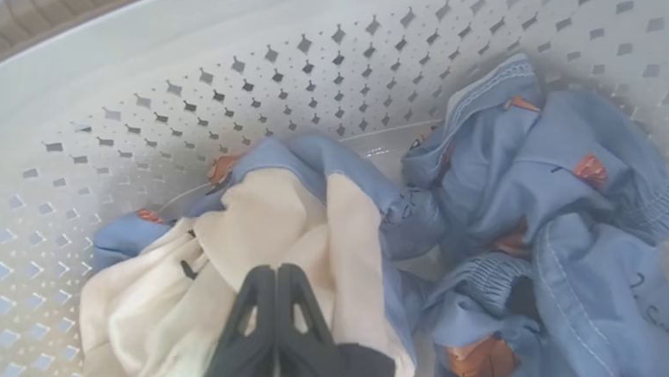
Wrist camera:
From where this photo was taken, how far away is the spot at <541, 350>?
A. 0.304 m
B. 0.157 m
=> B
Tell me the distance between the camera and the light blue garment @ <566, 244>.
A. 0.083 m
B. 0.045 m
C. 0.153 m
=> C
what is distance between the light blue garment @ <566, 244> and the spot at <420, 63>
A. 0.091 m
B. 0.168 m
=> A
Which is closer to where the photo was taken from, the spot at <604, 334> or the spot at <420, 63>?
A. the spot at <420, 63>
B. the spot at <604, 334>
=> B
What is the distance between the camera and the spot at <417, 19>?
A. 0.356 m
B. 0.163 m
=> B
